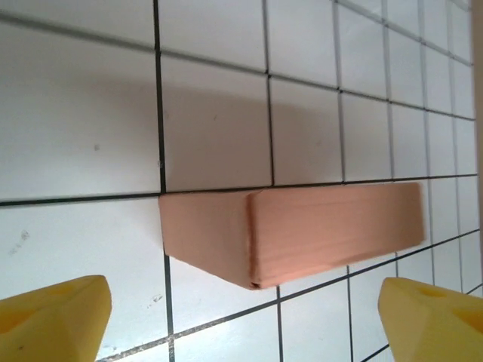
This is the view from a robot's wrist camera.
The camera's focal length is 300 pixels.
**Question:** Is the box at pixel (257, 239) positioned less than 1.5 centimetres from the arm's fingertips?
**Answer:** no

